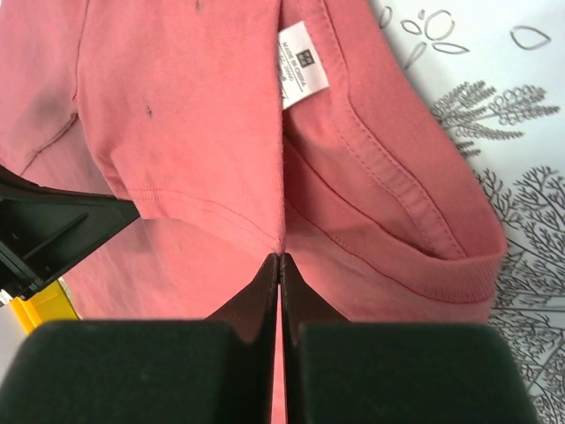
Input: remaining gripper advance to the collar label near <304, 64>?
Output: 4.4 cm ahead.
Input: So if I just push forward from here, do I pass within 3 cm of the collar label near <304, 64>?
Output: no
